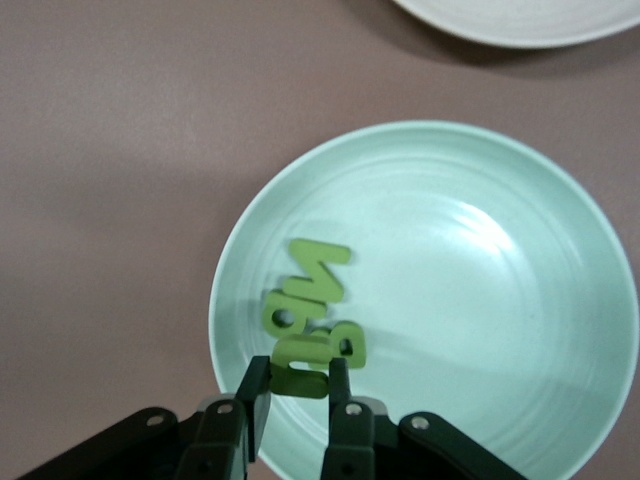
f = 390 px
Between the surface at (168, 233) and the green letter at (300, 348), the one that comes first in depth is the green letter at (300, 348).
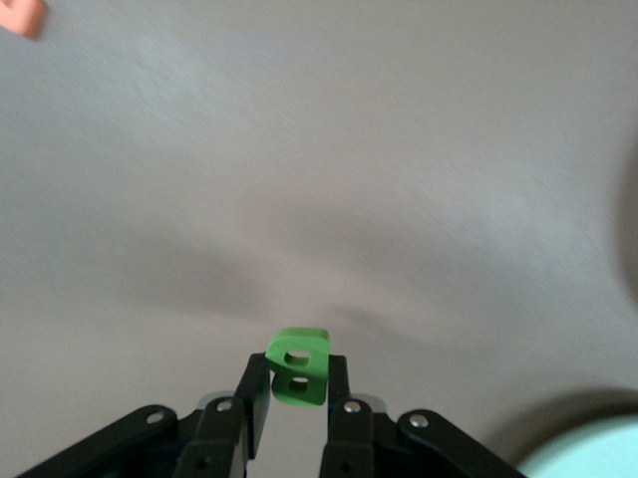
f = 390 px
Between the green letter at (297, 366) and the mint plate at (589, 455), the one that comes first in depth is the green letter.
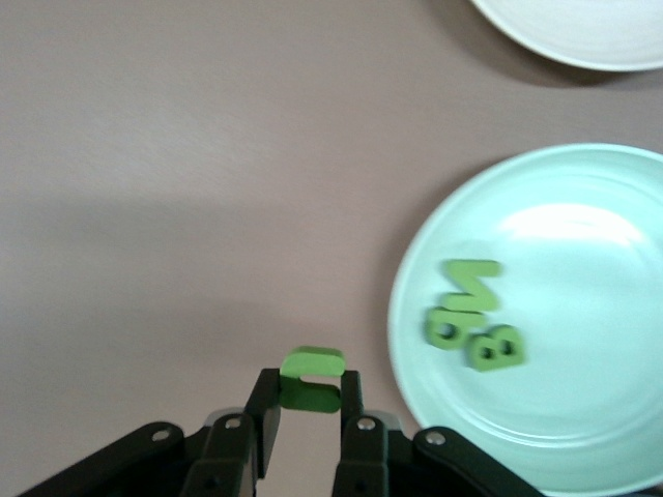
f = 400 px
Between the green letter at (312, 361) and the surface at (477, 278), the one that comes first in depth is the green letter at (312, 361).
